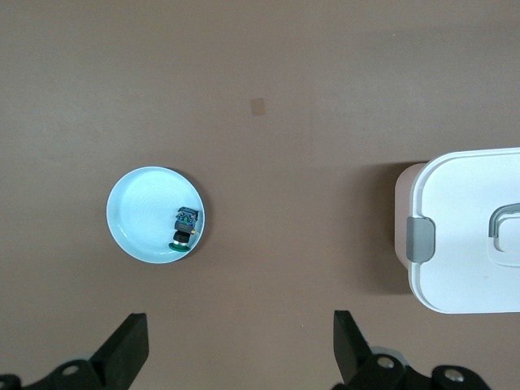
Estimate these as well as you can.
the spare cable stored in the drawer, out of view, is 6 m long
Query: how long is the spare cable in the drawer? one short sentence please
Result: the spare cable is 6 m long.
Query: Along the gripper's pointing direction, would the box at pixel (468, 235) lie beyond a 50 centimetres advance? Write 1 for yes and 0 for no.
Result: 0
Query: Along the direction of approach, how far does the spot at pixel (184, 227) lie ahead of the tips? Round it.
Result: Projected onto the approach axis, the distance from the fingertips to the spot at pixel (184, 227) comes to 41 centimetres.
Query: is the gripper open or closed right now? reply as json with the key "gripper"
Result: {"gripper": "open"}
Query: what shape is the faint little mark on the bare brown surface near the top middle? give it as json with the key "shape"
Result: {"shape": "square"}
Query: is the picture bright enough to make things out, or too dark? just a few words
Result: bright enough
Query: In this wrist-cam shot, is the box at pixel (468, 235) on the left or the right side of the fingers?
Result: The box at pixel (468, 235) lies to the gripper's right.
